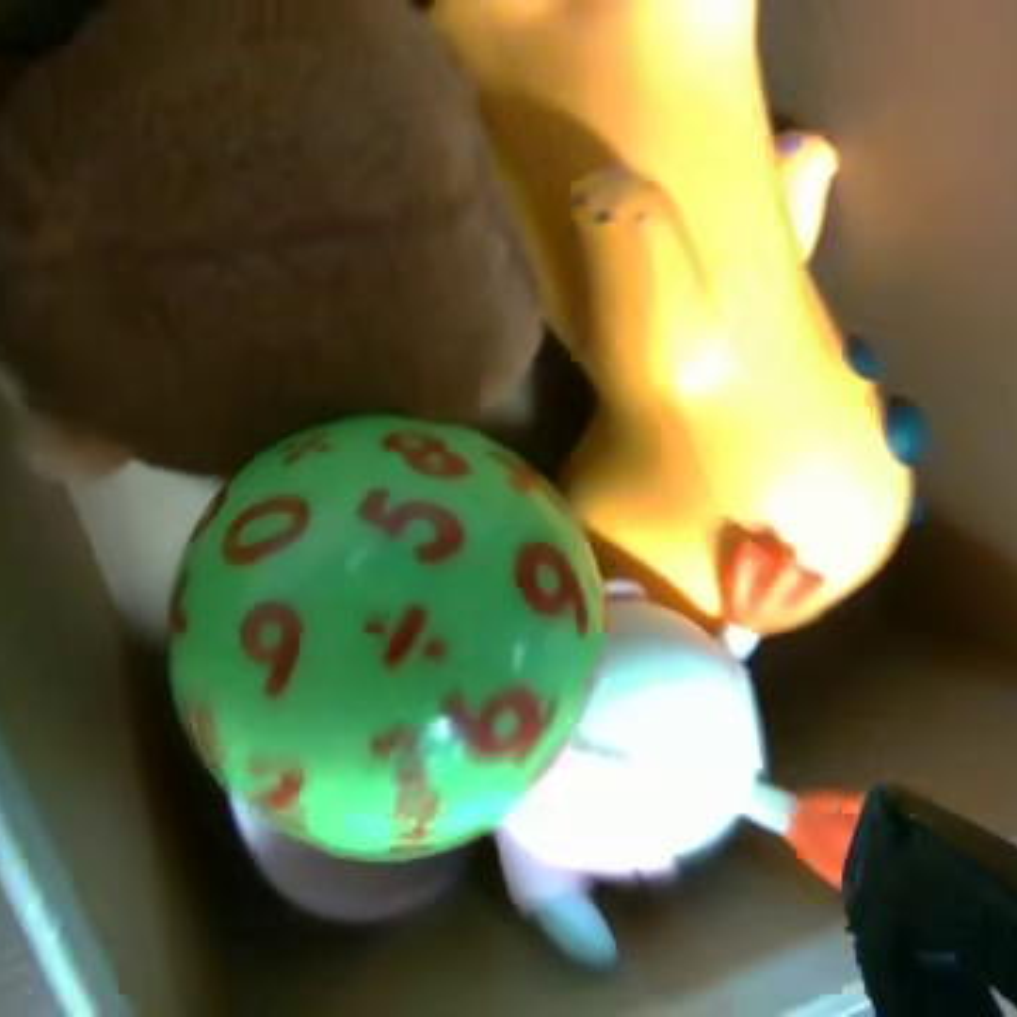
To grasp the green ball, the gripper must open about 6 cm.
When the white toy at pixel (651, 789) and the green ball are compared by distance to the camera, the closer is the green ball.
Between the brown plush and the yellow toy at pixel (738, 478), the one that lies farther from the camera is the yellow toy.
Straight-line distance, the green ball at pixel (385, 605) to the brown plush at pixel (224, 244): 6 cm.
